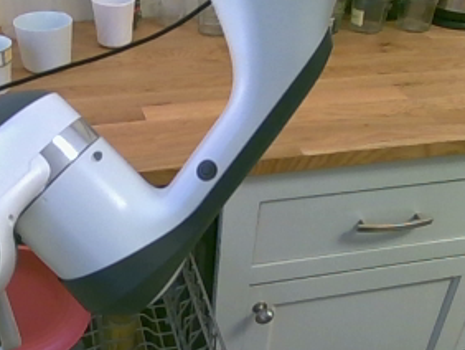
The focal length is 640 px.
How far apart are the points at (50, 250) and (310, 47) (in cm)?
21.7
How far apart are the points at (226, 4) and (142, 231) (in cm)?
15.6
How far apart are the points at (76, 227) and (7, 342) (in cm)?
18.1
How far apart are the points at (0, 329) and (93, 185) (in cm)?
19.4
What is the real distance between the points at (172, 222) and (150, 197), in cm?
3.0
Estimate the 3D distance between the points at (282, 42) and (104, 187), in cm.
14.9
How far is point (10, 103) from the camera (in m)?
0.439
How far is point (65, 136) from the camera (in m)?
0.440
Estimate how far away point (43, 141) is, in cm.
43.2
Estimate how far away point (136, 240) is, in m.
0.443
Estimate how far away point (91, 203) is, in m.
0.438
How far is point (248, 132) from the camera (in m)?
0.421
